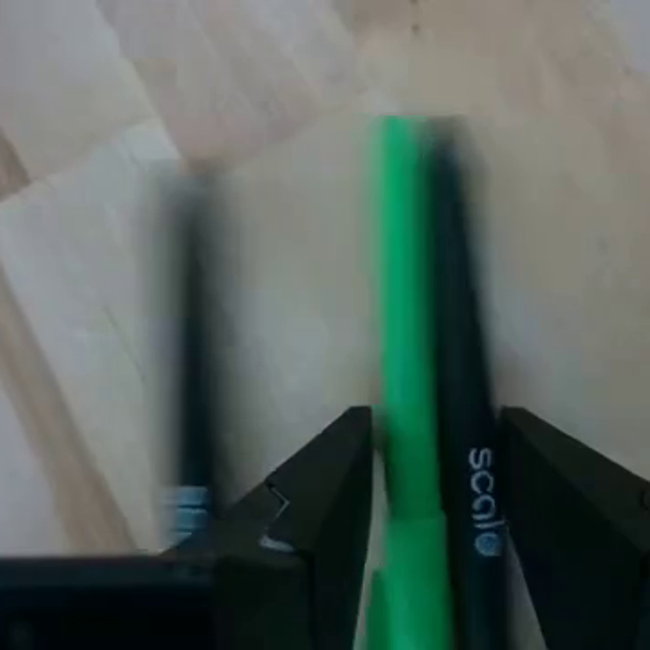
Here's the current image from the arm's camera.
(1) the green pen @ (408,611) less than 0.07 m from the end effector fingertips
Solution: yes
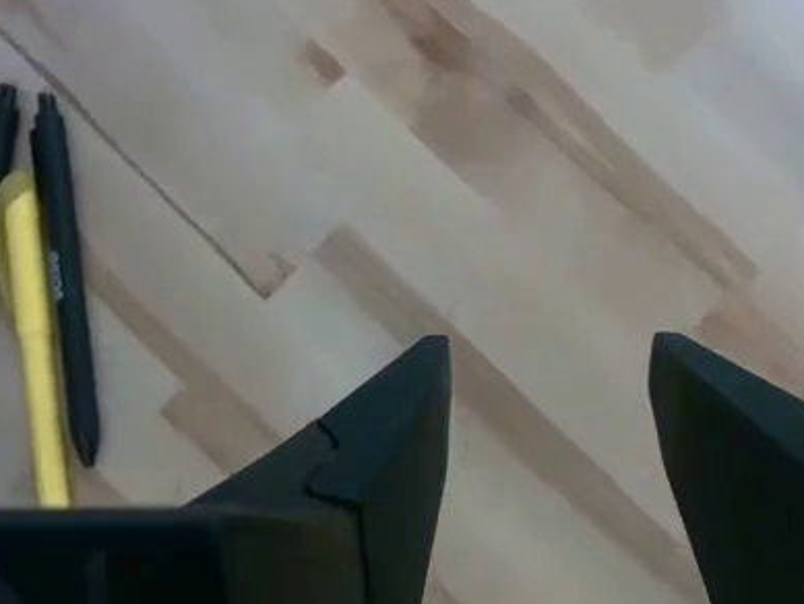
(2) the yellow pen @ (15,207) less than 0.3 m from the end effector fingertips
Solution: yes
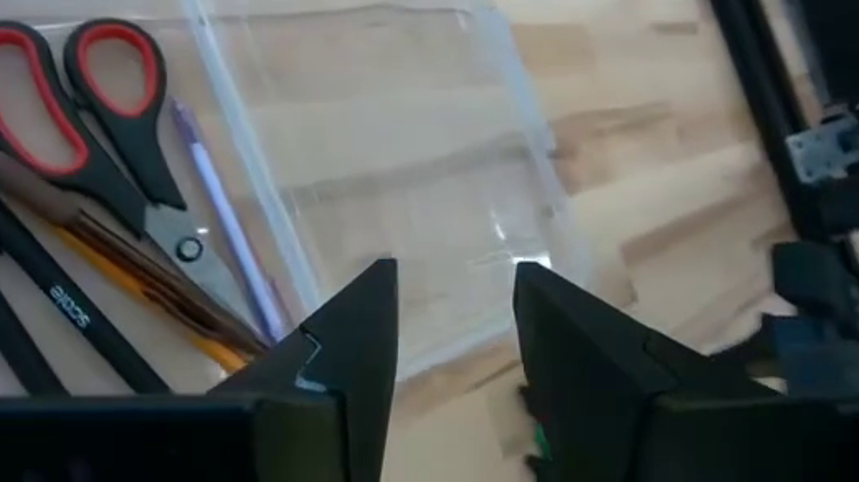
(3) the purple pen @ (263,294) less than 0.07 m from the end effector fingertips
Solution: no
